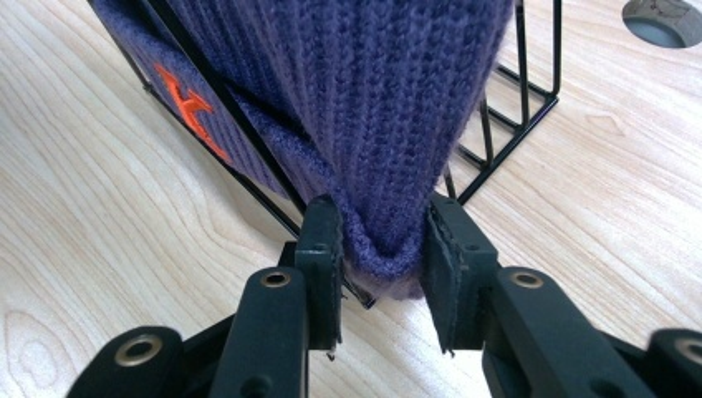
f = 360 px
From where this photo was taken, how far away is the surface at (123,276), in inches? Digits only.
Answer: 6.9
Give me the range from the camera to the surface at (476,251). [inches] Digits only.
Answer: 2.9
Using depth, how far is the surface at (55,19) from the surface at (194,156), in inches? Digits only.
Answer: 6.8
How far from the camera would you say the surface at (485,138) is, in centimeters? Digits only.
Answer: 18.3
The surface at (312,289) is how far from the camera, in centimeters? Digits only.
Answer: 7.1
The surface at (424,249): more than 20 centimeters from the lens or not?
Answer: No.
